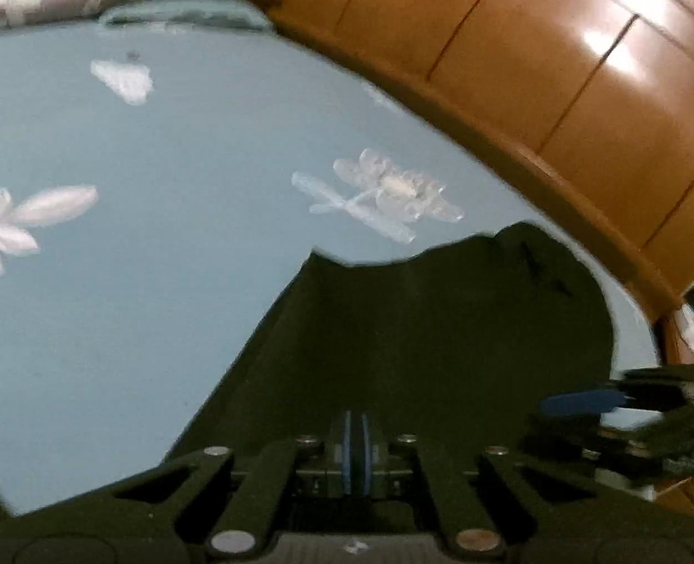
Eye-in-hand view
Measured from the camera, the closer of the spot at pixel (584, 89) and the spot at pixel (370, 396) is the spot at pixel (370, 396).
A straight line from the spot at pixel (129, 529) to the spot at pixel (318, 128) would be 21.4 in long.
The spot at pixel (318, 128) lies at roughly 21.2 in from the camera.
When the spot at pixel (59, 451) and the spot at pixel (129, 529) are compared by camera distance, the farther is the spot at pixel (59, 451).
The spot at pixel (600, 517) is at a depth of 2.2 in.
